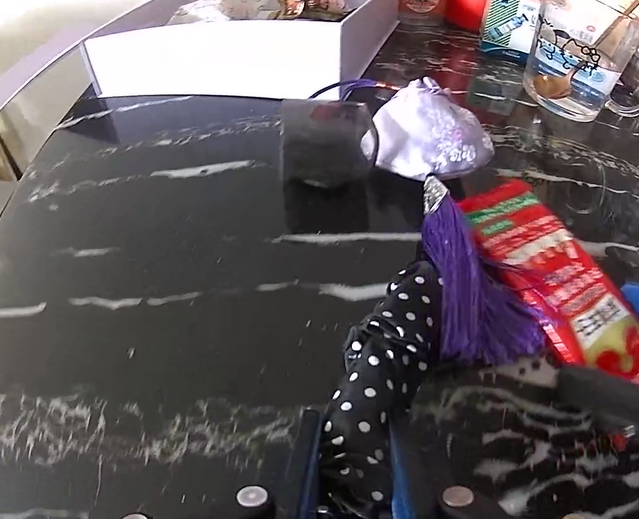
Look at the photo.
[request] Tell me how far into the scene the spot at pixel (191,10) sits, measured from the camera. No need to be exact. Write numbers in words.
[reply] three hundred twenty-one millimetres
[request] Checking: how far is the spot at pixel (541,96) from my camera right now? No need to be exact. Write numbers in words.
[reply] two hundred seventy-two millimetres
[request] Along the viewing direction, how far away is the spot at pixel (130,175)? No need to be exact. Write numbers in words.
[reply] two hundred twenty-three millimetres
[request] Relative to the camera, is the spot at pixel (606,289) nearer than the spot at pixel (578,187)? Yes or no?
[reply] yes
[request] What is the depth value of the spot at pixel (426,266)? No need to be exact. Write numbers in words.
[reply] one hundred forty-five millimetres
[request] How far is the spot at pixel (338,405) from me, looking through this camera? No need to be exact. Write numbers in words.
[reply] one hundred twelve millimetres
